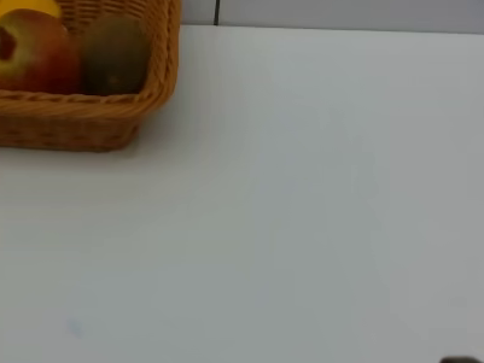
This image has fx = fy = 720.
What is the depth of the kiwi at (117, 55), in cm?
55.3
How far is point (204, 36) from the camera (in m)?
0.669
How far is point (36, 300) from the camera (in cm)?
46.2
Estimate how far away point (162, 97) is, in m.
0.503
